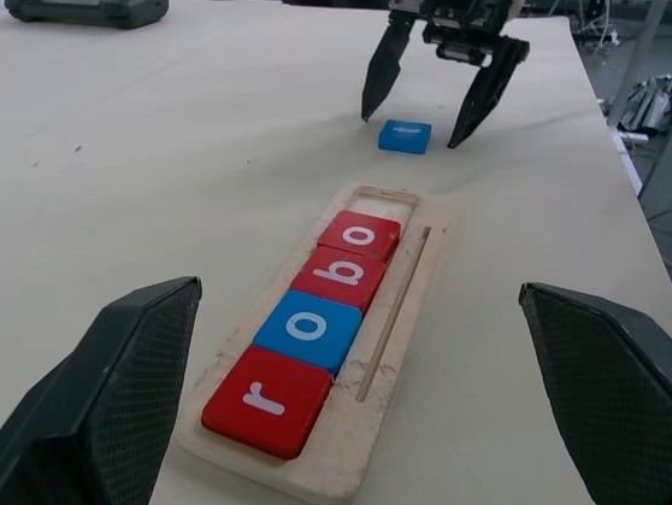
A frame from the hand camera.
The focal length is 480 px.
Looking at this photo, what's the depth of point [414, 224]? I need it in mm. 232
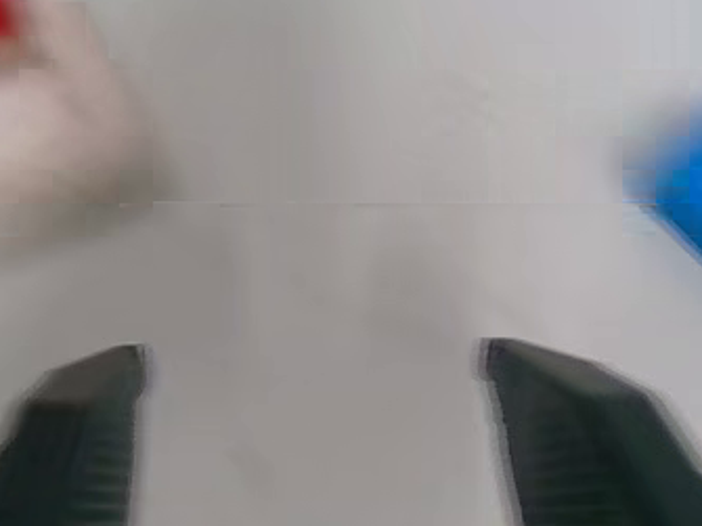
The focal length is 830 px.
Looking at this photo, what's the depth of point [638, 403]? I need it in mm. 79
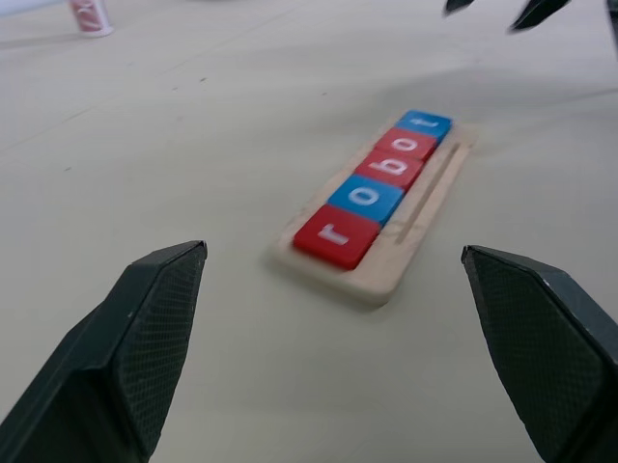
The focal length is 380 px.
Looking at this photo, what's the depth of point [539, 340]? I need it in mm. 71
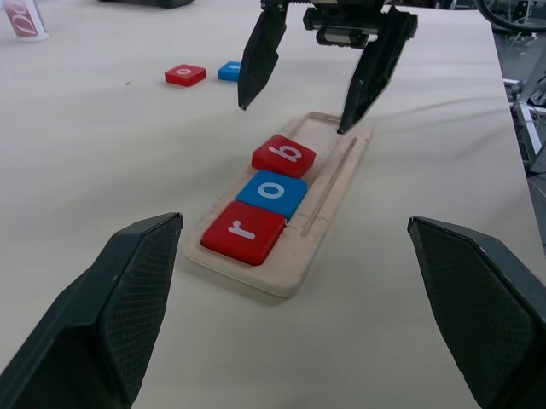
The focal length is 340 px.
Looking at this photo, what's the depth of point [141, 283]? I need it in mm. 71
